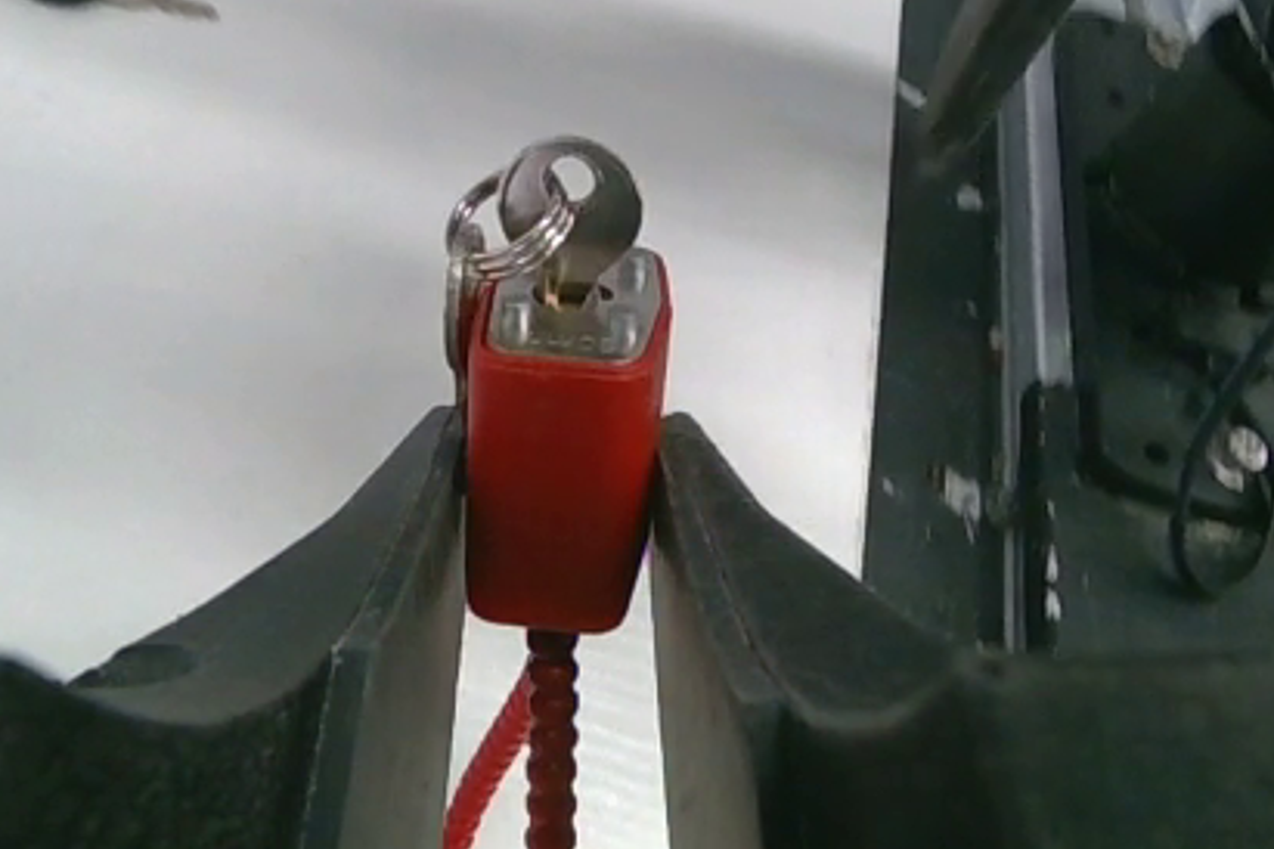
Give your best guess for how wide the small red lock @ (x=562, y=376) is.
0.7 inches
What is the longest dimension of the small red lock @ (x=562, y=376)?
1.3 inches
Please report the distance between the lens and the silver key @ (x=602, y=237).
4.6 inches
